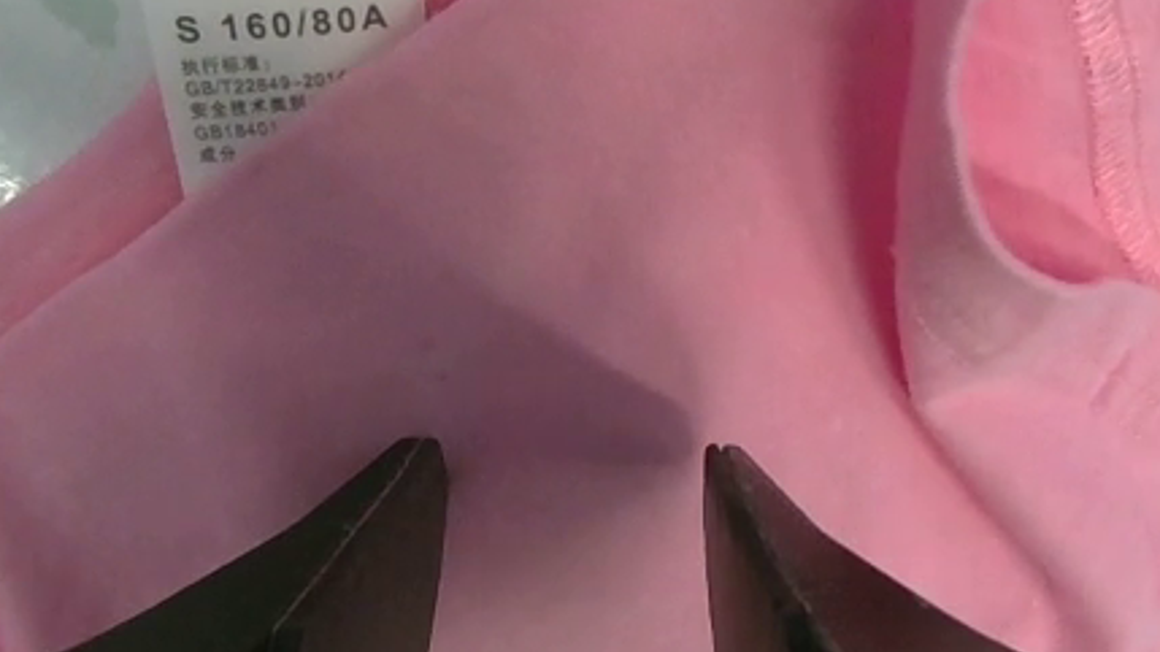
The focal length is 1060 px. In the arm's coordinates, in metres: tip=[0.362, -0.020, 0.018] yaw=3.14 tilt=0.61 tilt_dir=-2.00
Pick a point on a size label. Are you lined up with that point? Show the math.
Size label: at (274, 82)
Spot straight below the gripper: (561, 451)
Offset right in the image ≈ -0.035 m
Offset up in the image ≈ 0.054 m
Image right, in the arm's axes = (cos(yaw), sin(yaw)) = (cos(3.14), sin(3.14)) = (-1.000, 0.002)
Image up, in the arm's axes = (-sin(yaw), cos(yaw)) = (-0.002, -1.000)
Move = offset right × image right + offset up × image up = -0.035 × (-1.000, 0.002) + 0.054 × (-0.002, -1.000) = (0.035, -0.054) m
New position = tip + move = (0.362, -0.020) + (0.035, -0.054) = (0.397, -0.074) m
Length of the move = √(0.035² + (-0.054)²) = 0.064 m
Lined up (within 0.02 m)? 0.064 ≥ 0.02, so no
